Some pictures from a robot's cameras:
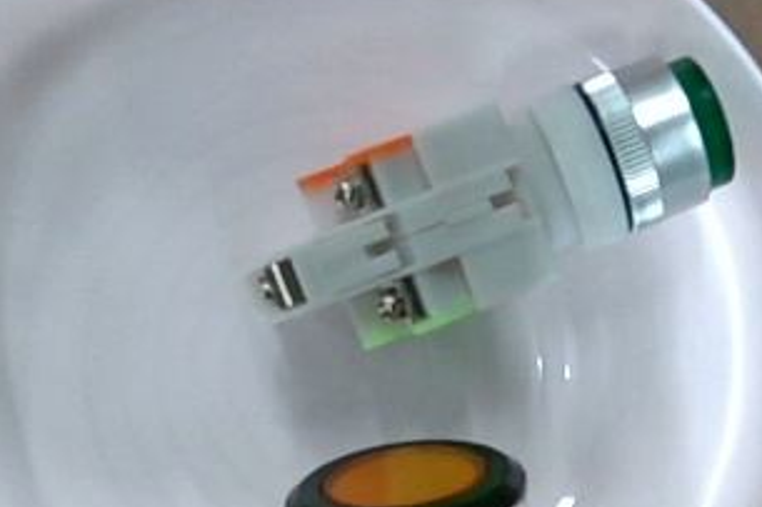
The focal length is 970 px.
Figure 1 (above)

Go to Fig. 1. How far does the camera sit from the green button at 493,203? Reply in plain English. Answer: The distance between the lens and the green button at 493,203 is 150 mm.
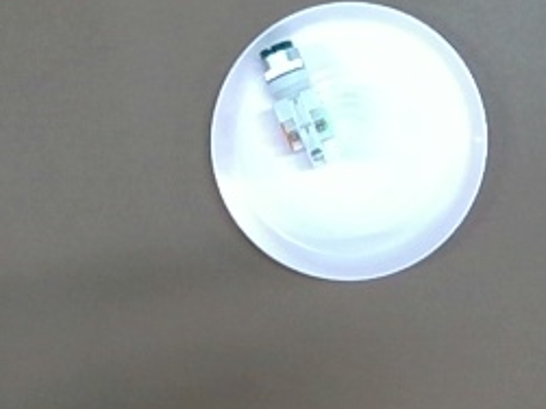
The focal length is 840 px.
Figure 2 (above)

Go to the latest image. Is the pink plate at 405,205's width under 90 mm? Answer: No.
